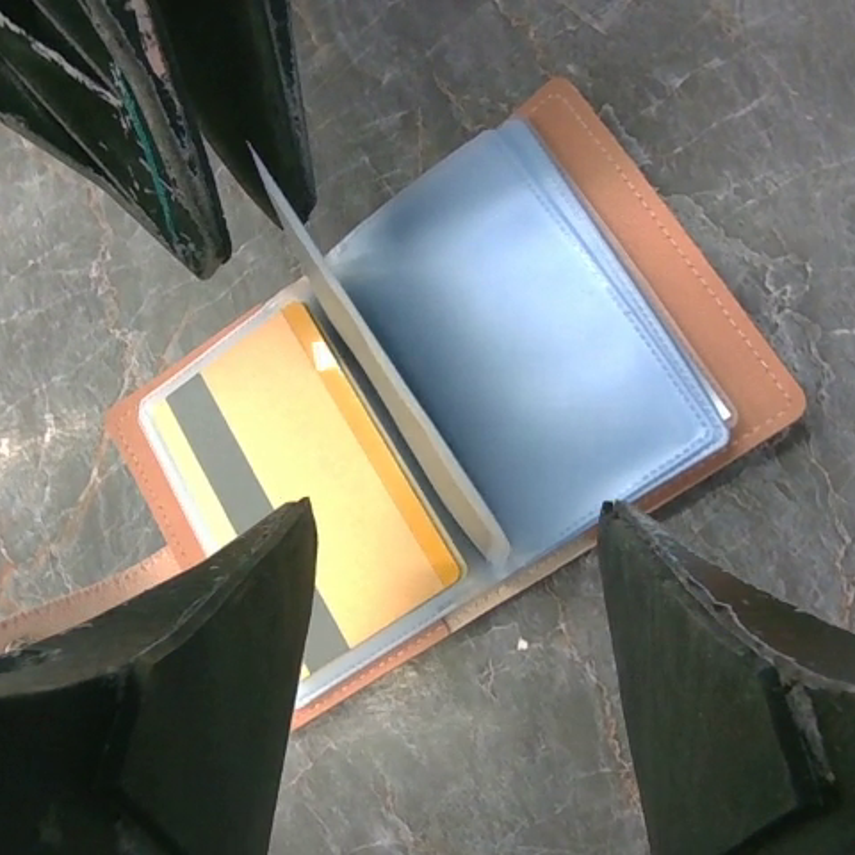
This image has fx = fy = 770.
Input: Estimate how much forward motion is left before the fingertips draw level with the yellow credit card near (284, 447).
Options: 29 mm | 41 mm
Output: 41 mm
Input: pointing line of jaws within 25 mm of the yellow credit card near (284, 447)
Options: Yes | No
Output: No
